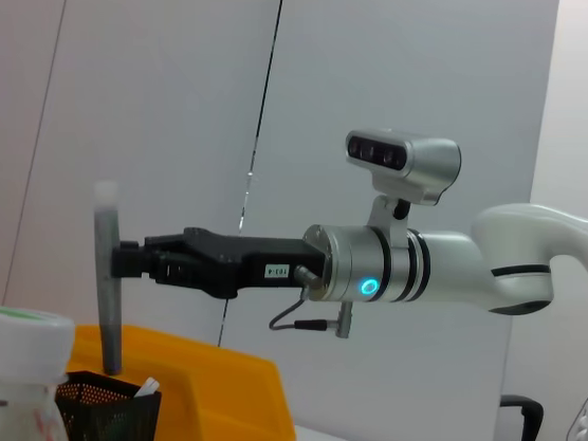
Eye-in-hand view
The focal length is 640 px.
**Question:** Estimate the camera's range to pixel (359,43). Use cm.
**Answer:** 95.4

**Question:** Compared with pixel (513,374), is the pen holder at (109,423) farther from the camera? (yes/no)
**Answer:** no

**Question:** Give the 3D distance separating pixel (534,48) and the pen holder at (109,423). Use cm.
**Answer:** 73.1

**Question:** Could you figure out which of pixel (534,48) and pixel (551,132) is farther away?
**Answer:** pixel (551,132)

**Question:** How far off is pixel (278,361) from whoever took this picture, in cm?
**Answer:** 92.8

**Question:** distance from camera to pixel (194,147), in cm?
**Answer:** 85.7

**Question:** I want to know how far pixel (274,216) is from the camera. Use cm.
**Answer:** 95.9

